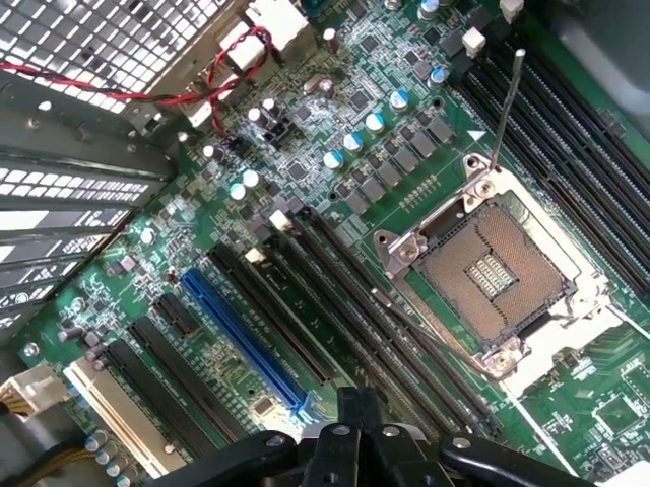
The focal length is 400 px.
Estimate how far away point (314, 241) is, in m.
0.20
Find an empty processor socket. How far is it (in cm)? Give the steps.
Pixel: (498, 275)
Edge pixels: (453, 229), (531, 322)
Size in pixels = √((531 - 453)² + (322 - 229)²) = 121 px
True size ≈ 5.9 cm
Depth = focal length · true size / size in pixels = 400 · 5.9 / 121 = 19.5 cm
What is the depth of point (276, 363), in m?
0.21
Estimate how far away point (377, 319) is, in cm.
20.0
